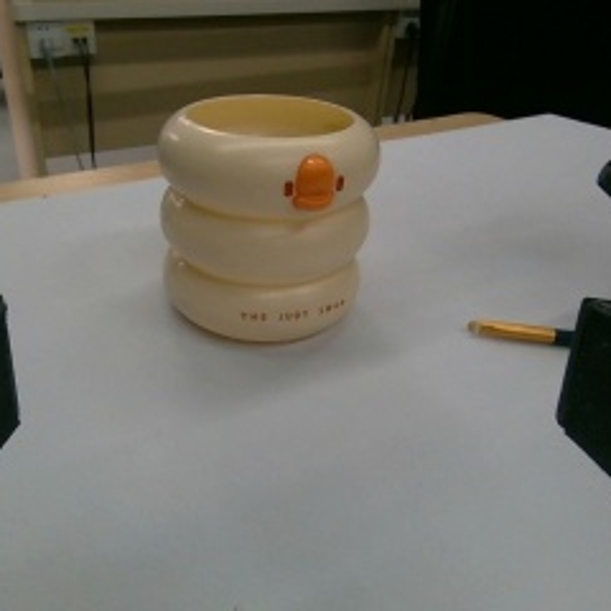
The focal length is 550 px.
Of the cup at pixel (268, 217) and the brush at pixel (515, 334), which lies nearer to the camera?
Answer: The cup is closer to the camera.
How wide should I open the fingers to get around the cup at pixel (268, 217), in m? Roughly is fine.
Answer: That'd be about 0.10 meters.
